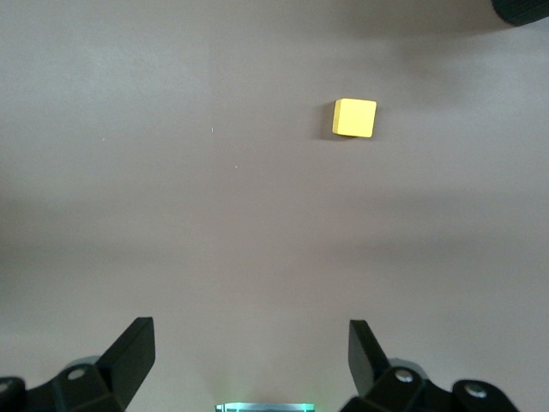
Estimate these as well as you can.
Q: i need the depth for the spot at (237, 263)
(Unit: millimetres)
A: approx. 575 mm
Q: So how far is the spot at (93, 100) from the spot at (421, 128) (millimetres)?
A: approx. 511 mm
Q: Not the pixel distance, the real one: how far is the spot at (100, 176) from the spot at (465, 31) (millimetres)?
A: approx. 601 mm
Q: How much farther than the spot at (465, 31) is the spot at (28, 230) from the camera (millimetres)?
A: approx. 80 mm
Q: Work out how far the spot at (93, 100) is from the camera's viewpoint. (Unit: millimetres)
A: approx. 507 mm
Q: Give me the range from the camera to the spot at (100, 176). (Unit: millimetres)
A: approx. 537 mm
